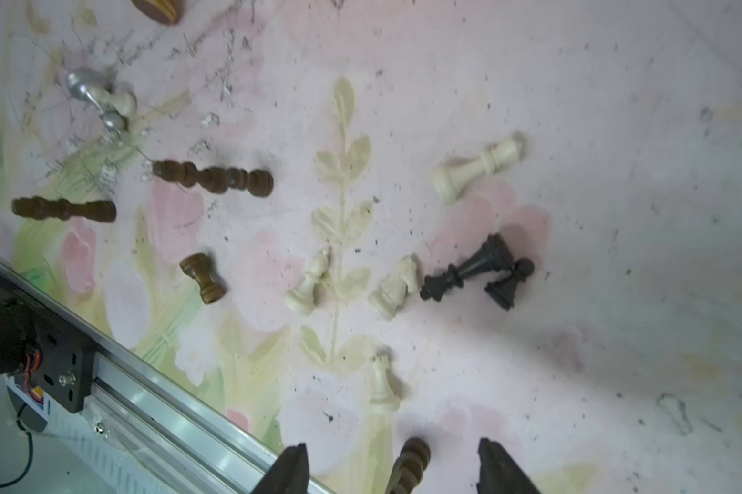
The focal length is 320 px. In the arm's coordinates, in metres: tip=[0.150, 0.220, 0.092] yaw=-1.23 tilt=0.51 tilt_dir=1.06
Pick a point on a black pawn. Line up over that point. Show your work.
Black pawn: pixel (502, 288)
Going straight down, the gripper lands at: (443, 365)
Error right in the image ≈ 0.029 m
Error up in the image ≈ 0.043 m
Image right, in the arm's axes = (cos(yaw), sin(yaw)) = (cos(-1.23), sin(-1.23)) = (0.334, -0.942)
Image up, in the arm's axes = (-sin(yaw), cos(yaw)) = (0.942, 0.334)
Move = error right × image right + error up × image up = 0.029 × (0.334, -0.942) + 0.043 × (0.942, 0.334) = (0.050, -0.013) m
New position = tip + move = (0.150, 0.220) + (0.050, -0.013) = (0.200, 0.207) m
Distance to move = √(0.050² + (-0.013)²) = 0.052 m
Lined up before the move (within 0.02 m)? 0.052 ≥ 0.02, so no
